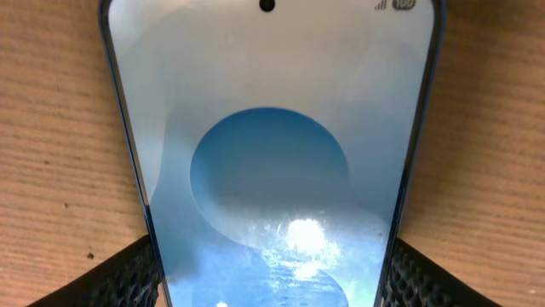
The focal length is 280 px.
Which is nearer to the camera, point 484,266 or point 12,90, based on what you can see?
point 12,90

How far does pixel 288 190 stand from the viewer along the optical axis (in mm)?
78

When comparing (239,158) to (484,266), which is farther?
(484,266)

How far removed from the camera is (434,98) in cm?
7.5

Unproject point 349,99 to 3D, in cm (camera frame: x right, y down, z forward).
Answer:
(1.9, -1.4, 6.8)

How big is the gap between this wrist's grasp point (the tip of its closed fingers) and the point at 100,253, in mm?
62

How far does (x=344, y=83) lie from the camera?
67 millimetres

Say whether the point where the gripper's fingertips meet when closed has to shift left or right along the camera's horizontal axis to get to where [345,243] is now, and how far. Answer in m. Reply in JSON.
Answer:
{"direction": "right", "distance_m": 0.023}

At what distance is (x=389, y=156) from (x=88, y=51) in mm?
84

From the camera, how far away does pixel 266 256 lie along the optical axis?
0.285ft

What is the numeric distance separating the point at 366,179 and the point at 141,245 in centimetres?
6.9

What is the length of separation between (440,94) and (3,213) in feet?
0.47

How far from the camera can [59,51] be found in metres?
0.07

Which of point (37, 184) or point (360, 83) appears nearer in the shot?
point (360, 83)

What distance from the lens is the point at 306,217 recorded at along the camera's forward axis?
3.19 inches

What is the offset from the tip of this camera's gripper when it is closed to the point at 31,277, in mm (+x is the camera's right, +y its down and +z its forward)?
(-92, 14, 10)

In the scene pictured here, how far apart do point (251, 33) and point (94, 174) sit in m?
0.07

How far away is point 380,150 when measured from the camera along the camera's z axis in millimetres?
73

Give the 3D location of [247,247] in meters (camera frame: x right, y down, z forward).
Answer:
(-0.008, 0.029, 0.086)

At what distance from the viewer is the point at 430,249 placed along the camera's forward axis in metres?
0.10

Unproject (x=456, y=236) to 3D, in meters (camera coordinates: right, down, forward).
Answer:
(0.062, 0.028, 0.094)

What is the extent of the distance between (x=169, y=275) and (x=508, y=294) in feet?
0.41

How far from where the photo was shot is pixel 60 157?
8.4 centimetres
